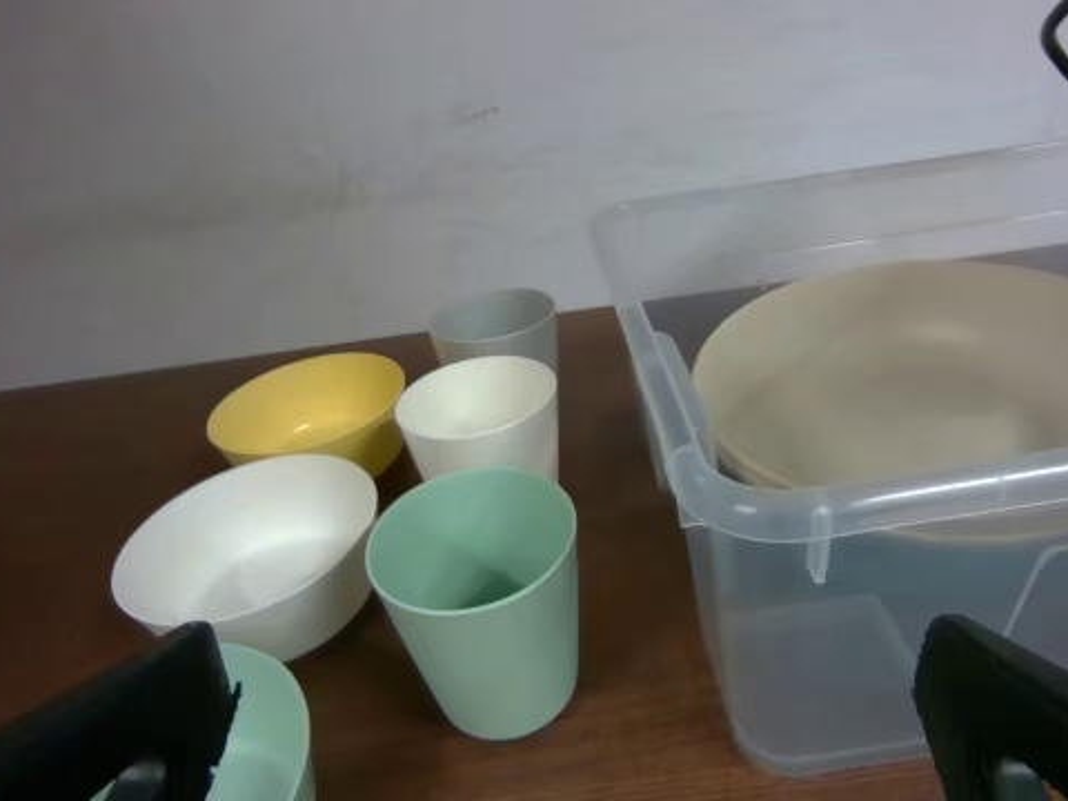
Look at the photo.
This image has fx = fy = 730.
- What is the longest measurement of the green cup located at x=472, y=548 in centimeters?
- 9.8 cm
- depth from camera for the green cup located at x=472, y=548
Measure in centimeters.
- 29.5 cm
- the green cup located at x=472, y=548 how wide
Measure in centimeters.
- 6.3 cm
